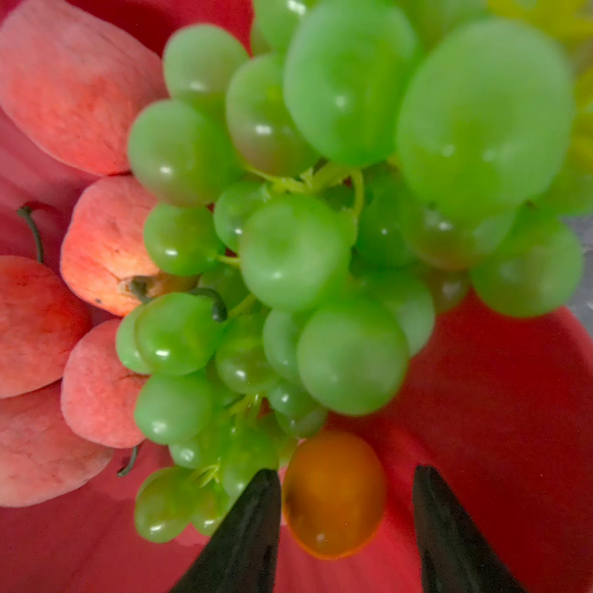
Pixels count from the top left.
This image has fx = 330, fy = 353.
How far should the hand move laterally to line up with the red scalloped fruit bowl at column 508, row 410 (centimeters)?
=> 4.2cm to the right
